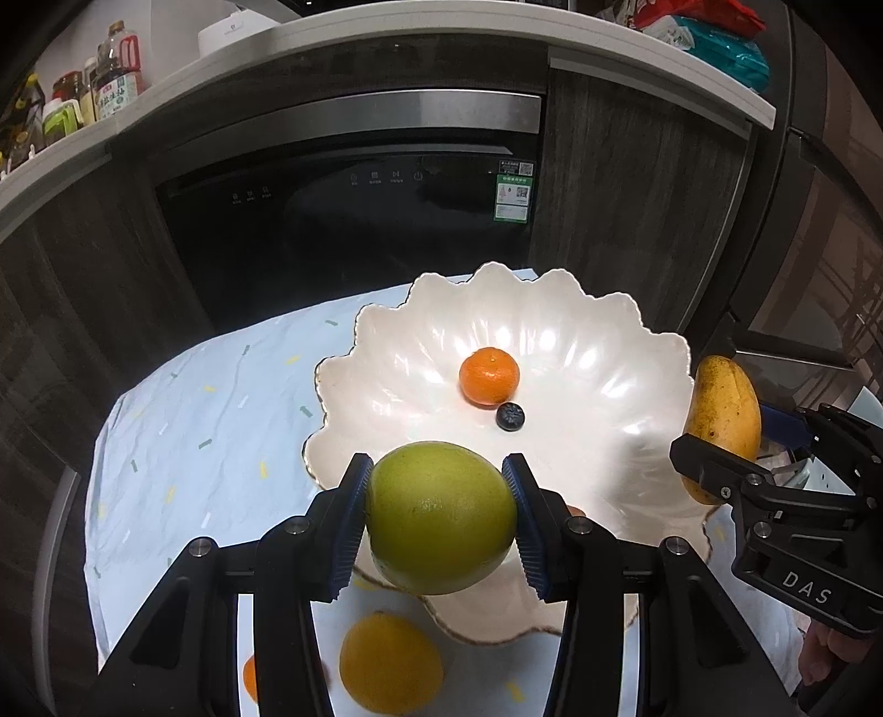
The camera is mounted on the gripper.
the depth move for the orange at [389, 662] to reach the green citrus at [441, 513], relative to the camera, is closer
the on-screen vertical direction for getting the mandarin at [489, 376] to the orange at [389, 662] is down
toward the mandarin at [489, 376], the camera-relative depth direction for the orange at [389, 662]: farther
